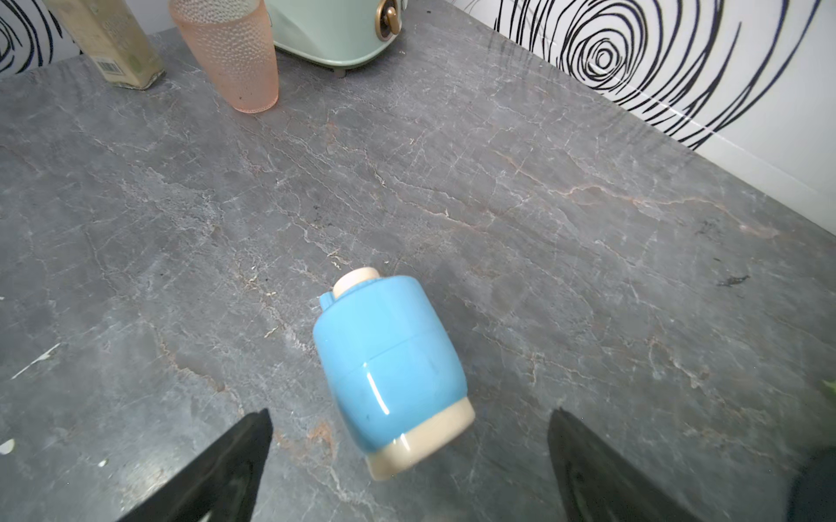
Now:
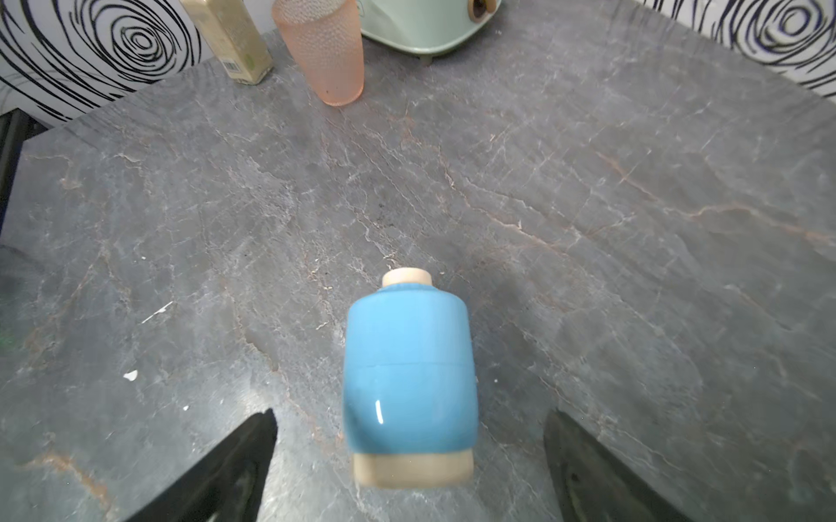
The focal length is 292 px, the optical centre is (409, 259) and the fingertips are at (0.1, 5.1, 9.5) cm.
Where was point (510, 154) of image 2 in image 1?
[429, 155]
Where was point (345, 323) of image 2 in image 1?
[303, 324]
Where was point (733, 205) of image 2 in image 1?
[590, 184]
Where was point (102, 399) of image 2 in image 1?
out of view
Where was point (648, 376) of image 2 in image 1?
[558, 315]
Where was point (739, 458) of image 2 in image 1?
[622, 359]
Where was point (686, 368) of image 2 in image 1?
[581, 304]
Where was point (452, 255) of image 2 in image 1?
[393, 245]
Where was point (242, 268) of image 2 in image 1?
[159, 289]
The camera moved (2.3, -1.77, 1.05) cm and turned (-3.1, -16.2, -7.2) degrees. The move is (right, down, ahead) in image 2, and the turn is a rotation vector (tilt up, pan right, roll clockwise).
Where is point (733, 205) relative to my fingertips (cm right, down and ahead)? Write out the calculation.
In image 1: (590, 184)
Lens distortion: small, but non-square pixels can throw off triangulation
Estimated depth ~ 20.4 cm
Right of the camera ~ 22.7 cm
Down from the camera ~ -3.6 cm
From the fingertips = (right, down, depth) - fingertips = (22.7, -3.6, 20.4) - (0.1, 5.1, 9.5) = (22.6, -8.7, 10.9) cm
If I closed now, would that point be between the fingertips? no
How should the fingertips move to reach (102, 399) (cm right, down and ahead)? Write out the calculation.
In image 1: out of view, so can't triangulate
Estimated depth ~ 20.7 cm
Right of the camera ~ -21.8 cm
Down from the camera ~ 9.3 cm
From the fingertips = (right, down, depth) - fingertips = (-21.8, 9.3, 20.7) - (0.1, 5.1, 9.5) = (-21.9, 4.2, 11.2) cm
If I closed now, would that point be between the fingertips? no
